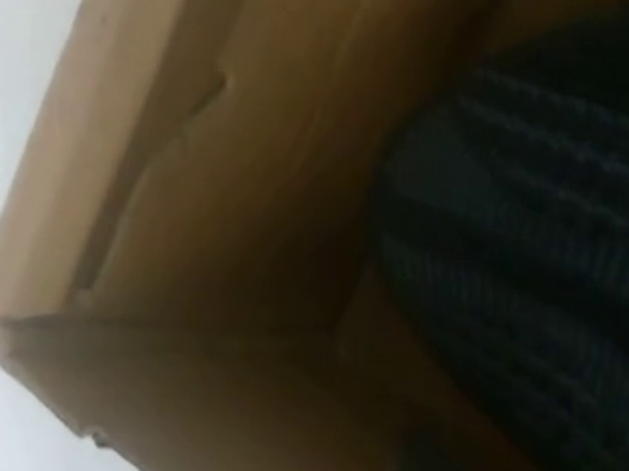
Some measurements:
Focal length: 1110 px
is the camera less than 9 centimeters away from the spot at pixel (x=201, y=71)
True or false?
False.
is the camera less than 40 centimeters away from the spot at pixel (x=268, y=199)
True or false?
True.
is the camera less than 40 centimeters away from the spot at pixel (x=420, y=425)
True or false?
True.
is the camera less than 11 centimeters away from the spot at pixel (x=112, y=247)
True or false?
False.
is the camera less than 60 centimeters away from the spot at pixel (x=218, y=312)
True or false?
True.
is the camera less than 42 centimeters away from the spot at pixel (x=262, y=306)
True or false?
True.
